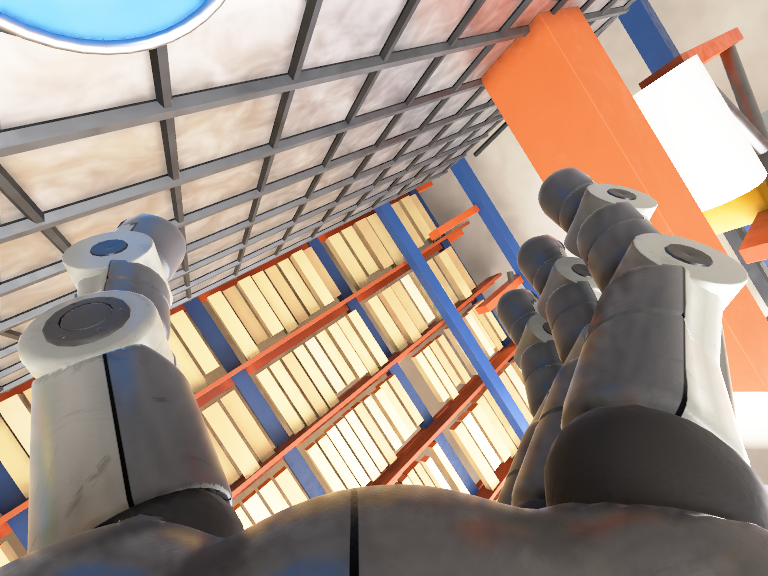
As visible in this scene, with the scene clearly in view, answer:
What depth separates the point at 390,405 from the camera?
2.687 metres

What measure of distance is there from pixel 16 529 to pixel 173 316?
4.077 ft

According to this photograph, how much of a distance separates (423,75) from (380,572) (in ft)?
2.265

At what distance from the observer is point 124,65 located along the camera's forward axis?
28.4 cm

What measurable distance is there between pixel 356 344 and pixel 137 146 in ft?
7.940

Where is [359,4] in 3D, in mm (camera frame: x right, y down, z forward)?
(-25, -294, 371)

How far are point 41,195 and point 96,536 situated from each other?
1.503ft

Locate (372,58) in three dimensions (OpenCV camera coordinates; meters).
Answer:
(-0.015, -0.298, 0.465)

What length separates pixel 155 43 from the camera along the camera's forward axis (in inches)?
9.40

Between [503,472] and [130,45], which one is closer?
[130,45]

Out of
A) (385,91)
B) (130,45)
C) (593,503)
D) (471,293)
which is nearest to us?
(593,503)

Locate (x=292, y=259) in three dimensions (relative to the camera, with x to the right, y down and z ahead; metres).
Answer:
(-0.686, -0.214, 2.683)

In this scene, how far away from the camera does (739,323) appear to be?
0.686m

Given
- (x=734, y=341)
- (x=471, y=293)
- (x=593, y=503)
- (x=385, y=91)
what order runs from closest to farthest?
(x=593, y=503) < (x=385, y=91) < (x=734, y=341) < (x=471, y=293)

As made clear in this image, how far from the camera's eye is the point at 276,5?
12.38 inches

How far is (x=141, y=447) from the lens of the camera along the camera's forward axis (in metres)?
0.066

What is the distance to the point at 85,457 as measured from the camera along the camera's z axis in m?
0.063

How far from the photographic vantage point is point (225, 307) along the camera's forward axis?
235.8 centimetres

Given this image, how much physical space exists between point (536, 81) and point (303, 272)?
216.2 cm

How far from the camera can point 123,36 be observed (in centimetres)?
22.8

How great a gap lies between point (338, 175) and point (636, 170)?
594mm

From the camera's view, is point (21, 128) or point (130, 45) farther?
point (21, 128)
